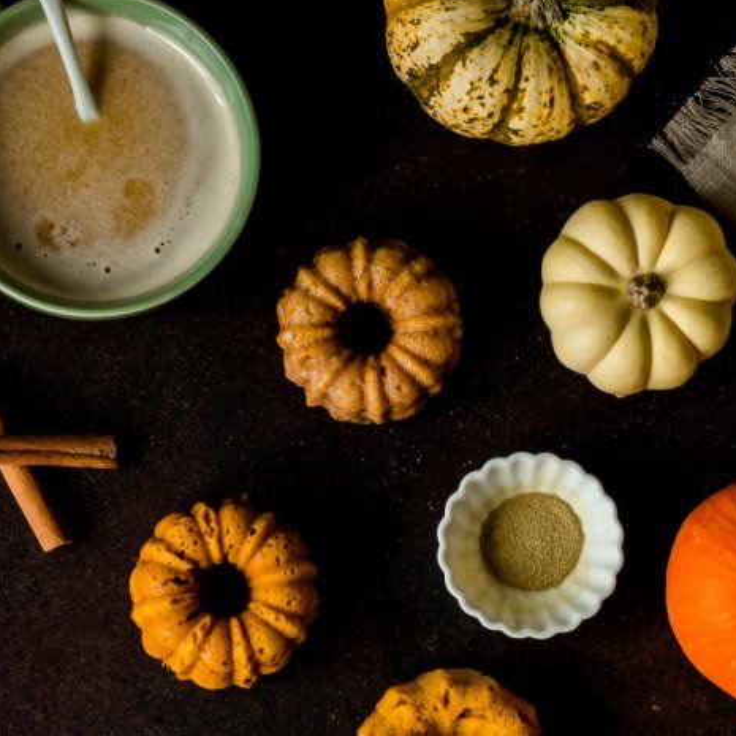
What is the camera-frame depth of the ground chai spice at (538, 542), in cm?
63.4
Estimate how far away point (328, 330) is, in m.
0.617
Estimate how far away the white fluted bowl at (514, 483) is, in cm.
62.8
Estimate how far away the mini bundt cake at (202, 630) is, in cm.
61.5
